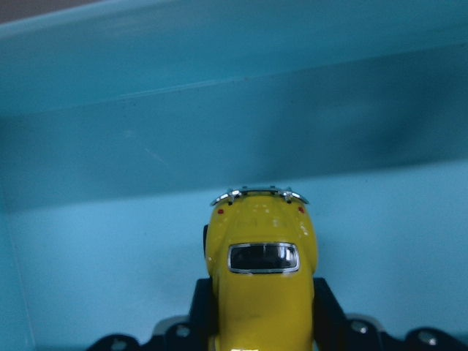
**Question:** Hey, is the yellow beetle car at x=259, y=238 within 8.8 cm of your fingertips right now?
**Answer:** yes

